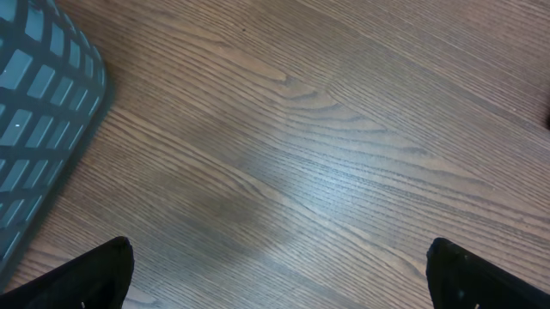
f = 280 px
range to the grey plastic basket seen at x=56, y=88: 7.9 inches
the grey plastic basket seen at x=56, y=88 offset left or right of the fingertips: left by 6.3 inches
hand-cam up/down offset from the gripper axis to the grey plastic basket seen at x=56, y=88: up by 1.1 inches
